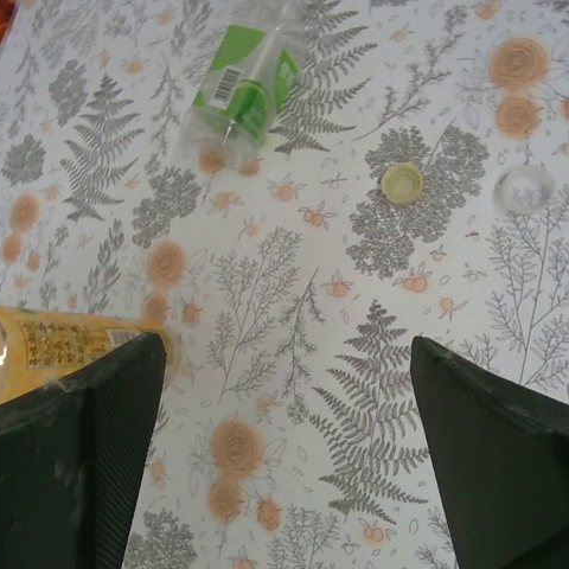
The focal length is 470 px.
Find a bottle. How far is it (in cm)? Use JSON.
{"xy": [260, 58], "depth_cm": 35.6}
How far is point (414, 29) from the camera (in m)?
0.373
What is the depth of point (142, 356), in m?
0.129
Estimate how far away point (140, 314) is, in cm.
42.6
